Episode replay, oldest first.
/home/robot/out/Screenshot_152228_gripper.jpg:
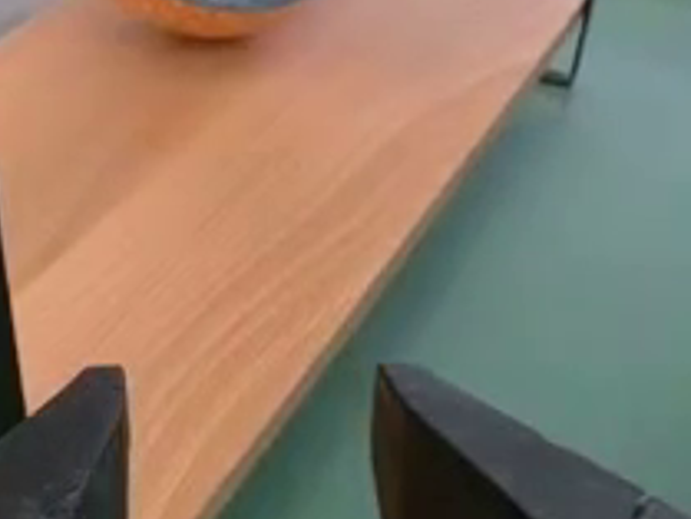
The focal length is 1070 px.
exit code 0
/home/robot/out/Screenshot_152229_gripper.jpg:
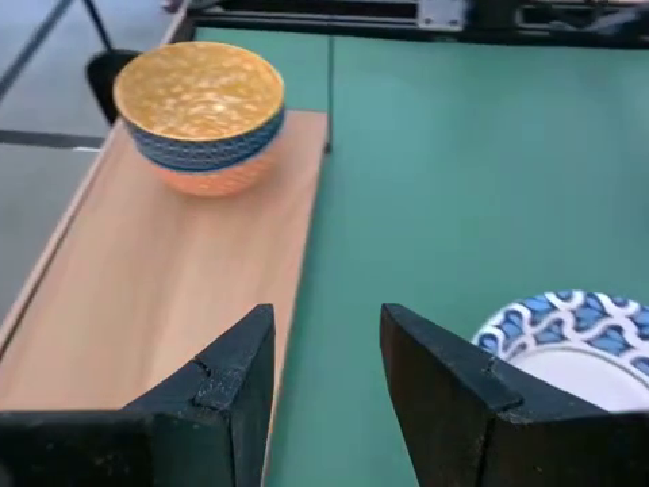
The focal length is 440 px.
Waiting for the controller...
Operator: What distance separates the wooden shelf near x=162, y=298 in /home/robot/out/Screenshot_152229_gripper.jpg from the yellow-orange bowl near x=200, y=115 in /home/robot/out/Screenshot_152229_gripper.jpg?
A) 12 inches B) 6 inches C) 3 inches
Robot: B
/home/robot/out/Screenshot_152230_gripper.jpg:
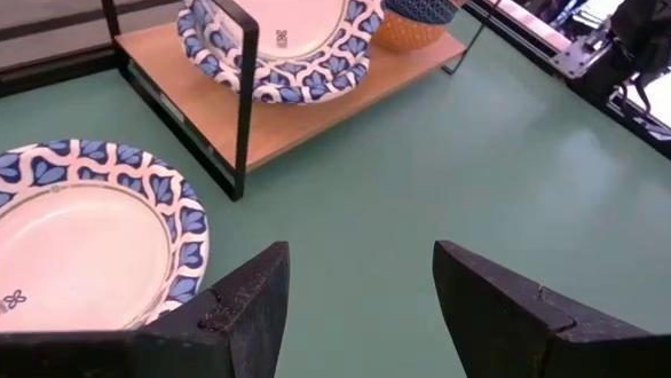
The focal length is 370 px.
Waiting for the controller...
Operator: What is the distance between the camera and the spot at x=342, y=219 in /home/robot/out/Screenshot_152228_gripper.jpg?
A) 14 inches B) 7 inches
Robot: A
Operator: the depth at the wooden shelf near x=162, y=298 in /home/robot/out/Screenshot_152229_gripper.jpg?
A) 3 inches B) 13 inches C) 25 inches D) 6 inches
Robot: B
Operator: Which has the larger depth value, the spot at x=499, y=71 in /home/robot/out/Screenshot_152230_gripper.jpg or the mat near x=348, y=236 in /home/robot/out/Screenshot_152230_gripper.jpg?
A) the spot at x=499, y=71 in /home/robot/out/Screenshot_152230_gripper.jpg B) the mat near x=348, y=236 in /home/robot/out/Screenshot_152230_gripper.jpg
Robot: A
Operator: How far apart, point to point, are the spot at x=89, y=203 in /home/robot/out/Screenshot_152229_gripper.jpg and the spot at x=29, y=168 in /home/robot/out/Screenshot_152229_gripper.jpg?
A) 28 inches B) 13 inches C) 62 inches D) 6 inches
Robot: C
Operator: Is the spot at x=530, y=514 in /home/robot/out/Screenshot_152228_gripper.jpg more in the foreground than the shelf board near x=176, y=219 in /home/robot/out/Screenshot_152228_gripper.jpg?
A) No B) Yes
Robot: B
